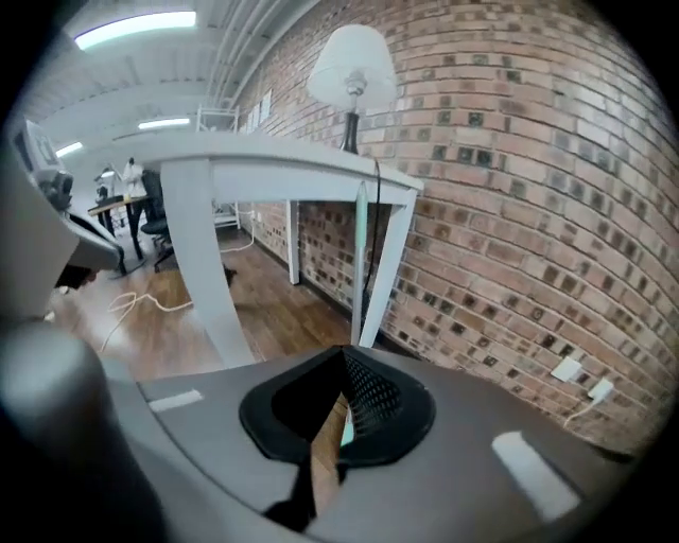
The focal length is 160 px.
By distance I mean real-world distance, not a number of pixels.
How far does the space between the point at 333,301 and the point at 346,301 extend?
0.361 ft

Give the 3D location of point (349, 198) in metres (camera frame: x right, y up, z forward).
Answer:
(0.013, 0.121, 0.271)

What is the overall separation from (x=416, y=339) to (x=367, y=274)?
0.371m

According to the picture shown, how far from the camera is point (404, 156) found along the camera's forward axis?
1.547ft

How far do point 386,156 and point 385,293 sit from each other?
20.48 inches

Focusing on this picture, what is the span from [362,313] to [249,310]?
2.274 ft

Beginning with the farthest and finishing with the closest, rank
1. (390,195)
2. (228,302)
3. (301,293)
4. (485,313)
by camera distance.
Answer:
(301,293) > (485,313) > (390,195) > (228,302)

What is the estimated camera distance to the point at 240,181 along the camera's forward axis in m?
0.147

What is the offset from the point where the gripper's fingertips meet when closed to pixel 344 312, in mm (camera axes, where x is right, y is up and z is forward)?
(20, -217, 825)

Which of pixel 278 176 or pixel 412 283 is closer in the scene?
pixel 278 176

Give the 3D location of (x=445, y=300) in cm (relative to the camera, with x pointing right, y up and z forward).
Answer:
(36.9, -12.1, 51.0)

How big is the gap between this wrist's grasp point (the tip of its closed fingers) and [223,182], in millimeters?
187

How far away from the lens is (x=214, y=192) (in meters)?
0.133

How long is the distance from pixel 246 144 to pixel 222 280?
0.161 metres

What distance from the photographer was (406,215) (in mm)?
457

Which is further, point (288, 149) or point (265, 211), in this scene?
point (265, 211)

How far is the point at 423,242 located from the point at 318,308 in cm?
74.6

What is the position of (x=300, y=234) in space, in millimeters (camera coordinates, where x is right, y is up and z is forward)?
(-284, 221, 1066)

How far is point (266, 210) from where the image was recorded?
1.413 metres

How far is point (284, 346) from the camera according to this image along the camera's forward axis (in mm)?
726

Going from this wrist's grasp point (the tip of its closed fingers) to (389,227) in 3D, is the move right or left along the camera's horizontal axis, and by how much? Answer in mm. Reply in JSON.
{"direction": "right", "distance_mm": 158}

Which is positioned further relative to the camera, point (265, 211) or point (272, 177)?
point (265, 211)

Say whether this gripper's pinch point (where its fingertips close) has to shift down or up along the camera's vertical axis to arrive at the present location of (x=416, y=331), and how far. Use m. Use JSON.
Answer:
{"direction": "down", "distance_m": 0.223}

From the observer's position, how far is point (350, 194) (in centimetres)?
26.8

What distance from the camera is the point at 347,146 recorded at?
32.7 cm

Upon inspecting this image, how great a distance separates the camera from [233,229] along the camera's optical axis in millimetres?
2359

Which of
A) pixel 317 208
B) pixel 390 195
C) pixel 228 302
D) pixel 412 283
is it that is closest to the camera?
pixel 228 302
